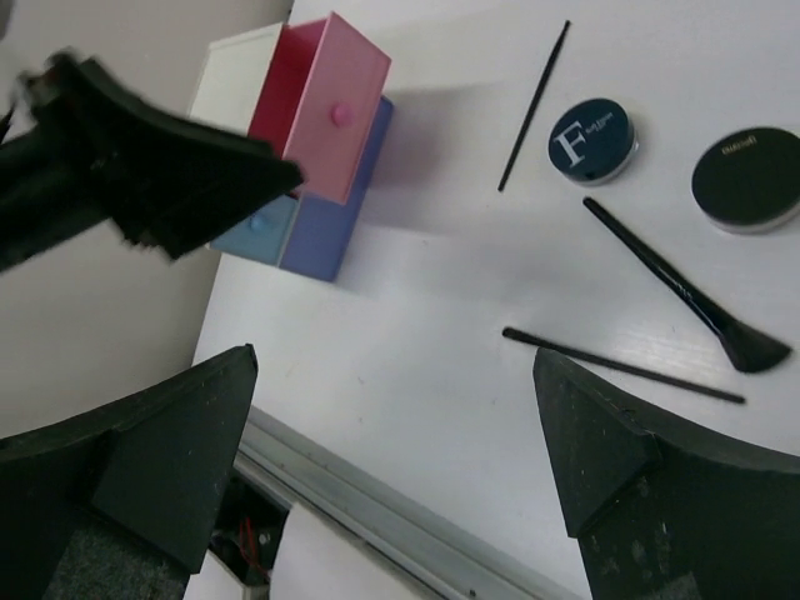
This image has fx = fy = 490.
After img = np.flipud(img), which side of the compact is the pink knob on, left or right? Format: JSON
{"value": "left"}
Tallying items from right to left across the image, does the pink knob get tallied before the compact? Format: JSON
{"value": "no"}
